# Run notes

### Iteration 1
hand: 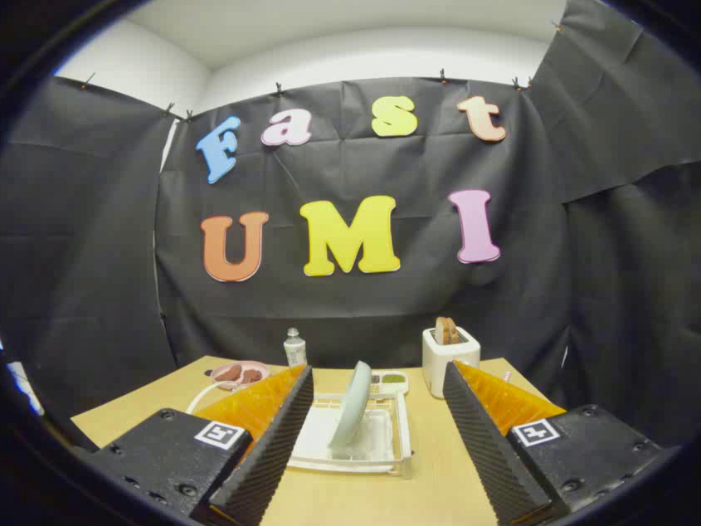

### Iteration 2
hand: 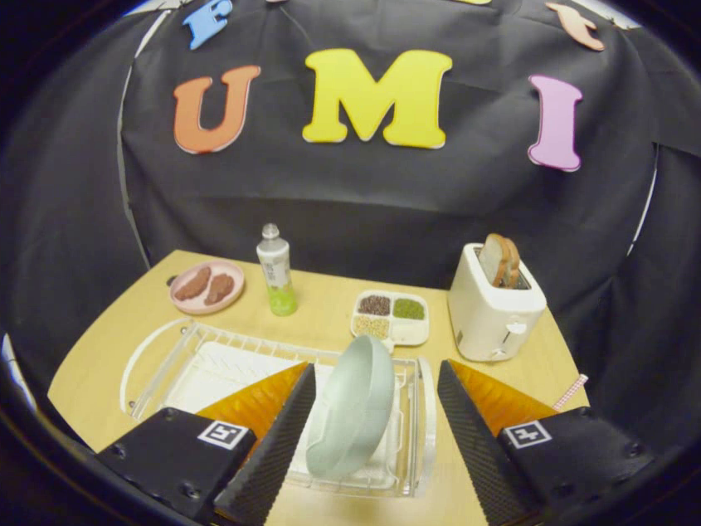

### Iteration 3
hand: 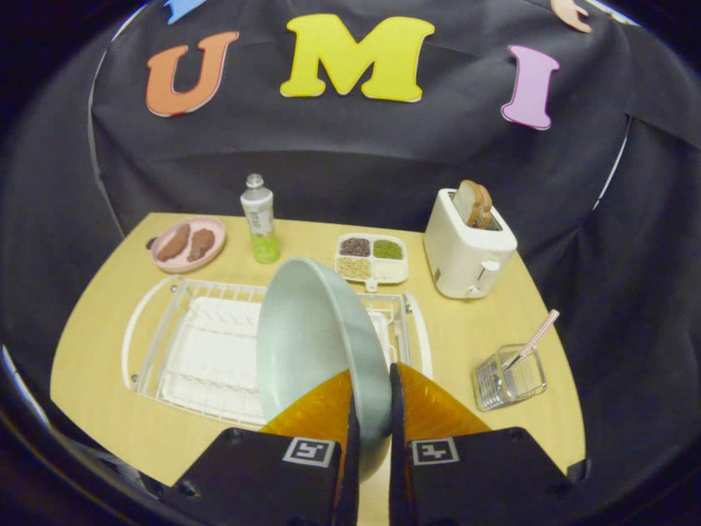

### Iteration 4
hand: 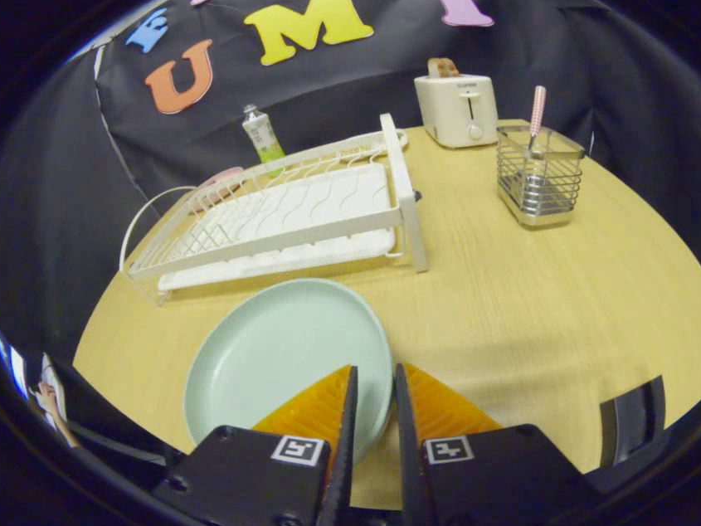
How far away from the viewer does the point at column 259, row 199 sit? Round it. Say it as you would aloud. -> forty-nine centimetres
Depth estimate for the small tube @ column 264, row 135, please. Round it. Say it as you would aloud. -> fifty centimetres
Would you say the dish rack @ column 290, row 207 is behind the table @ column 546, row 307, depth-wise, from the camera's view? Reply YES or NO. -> YES
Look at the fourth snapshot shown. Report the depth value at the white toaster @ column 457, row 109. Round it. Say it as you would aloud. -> thirty-seven centimetres
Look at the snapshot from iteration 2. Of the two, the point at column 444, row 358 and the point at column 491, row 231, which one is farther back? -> the point at column 491, row 231
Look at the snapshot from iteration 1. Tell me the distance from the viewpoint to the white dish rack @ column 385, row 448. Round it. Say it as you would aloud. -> thirty-nine centimetres
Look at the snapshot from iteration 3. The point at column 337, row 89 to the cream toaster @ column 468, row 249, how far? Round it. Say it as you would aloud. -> fifty-one centimetres
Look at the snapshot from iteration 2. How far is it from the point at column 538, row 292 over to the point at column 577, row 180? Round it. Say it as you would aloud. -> forty-four centimetres
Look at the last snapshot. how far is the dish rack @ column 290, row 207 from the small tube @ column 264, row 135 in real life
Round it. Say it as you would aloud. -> twenty-six centimetres
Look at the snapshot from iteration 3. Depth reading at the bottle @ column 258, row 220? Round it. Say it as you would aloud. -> fifty centimetres
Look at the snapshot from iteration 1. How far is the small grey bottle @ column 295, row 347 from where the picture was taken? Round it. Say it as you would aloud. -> sixty-nine centimetres
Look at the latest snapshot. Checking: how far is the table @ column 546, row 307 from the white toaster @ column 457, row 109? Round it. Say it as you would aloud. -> forty-one centimetres
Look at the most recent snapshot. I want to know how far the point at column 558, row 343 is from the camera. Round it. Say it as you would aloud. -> fourteen centimetres
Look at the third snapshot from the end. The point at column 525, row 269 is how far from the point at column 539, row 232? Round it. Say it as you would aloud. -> twenty-seven centimetres
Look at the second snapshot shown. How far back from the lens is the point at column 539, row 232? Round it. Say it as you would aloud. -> sixty centimetres
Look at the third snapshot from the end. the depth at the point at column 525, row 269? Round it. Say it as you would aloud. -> forty-four centimetres
